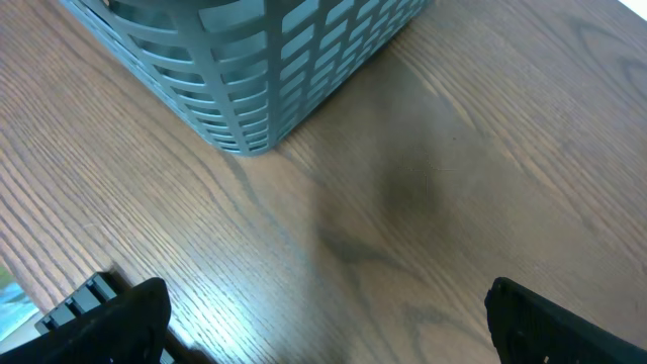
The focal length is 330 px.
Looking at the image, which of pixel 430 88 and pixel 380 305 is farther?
pixel 430 88

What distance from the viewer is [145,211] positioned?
12.82 inches

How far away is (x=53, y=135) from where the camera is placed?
1.101ft

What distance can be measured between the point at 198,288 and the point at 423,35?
39.8cm

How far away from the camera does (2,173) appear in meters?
0.321

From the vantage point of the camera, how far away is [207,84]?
174mm

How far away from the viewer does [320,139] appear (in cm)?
36.8

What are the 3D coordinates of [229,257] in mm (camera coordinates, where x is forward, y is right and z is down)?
(323, -95, 73)

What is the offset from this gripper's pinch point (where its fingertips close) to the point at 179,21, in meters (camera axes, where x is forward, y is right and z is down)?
(0.032, -0.057, -0.097)

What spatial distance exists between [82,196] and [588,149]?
577 mm

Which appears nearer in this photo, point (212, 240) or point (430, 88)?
point (212, 240)

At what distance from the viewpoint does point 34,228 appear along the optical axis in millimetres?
310

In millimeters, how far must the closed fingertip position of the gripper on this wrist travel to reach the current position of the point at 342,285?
243

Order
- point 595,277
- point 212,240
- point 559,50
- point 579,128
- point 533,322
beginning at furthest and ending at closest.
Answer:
point 559,50 → point 579,128 → point 595,277 → point 212,240 → point 533,322

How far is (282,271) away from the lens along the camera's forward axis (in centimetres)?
32.5

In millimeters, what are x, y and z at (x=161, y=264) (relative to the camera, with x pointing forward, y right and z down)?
(314, -159, 78)

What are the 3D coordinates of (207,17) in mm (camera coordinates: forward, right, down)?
(129, -47, -65)

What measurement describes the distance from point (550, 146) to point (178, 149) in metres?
0.434

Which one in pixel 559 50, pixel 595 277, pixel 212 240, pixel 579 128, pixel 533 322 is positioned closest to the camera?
pixel 533 322

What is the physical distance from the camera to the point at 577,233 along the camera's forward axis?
37.1 centimetres

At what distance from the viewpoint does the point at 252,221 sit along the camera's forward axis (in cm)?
33.5

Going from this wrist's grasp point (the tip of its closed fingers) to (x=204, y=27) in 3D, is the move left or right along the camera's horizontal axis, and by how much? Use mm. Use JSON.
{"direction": "left", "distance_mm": 48}

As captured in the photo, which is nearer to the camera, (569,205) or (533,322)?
(533,322)

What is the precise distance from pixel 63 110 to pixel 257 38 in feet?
1.026

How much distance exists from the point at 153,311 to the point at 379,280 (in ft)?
0.890

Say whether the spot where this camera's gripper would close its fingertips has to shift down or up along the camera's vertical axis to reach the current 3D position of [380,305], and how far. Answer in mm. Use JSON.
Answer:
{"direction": "down", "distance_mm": 89}

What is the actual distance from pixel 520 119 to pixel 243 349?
1.334 ft
